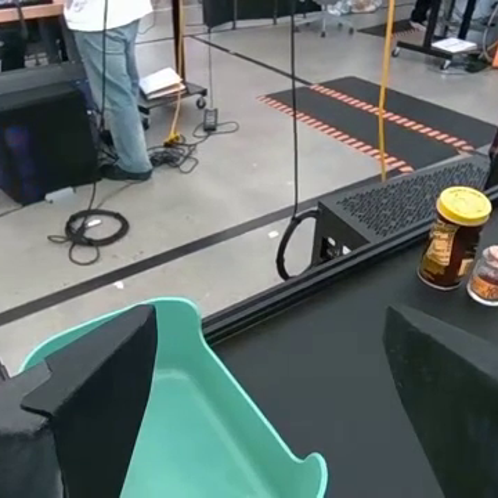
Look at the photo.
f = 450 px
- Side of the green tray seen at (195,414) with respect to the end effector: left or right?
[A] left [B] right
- [A] left
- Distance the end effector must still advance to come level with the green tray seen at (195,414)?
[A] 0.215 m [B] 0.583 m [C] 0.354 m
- [A] 0.215 m
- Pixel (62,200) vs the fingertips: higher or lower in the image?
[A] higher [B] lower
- [A] higher
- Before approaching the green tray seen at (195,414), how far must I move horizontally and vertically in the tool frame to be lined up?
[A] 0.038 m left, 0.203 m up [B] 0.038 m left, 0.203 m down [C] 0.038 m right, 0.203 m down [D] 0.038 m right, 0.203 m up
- [B] 0.038 m left, 0.203 m down
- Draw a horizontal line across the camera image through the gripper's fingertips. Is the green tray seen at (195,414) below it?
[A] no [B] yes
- [B] yes
